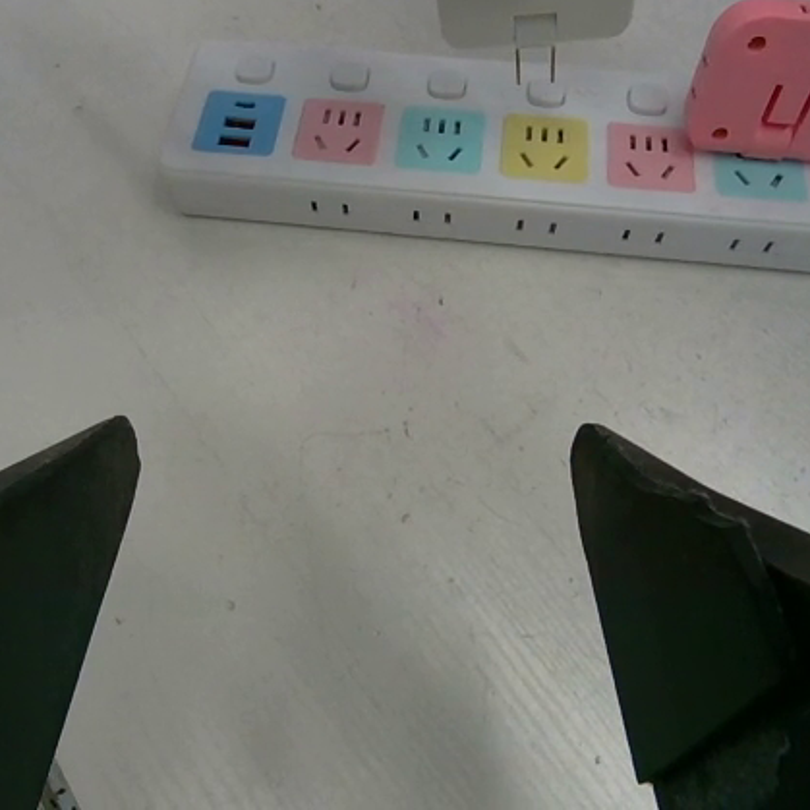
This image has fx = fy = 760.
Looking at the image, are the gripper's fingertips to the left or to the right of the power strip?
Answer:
right
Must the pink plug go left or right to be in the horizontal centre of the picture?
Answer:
left
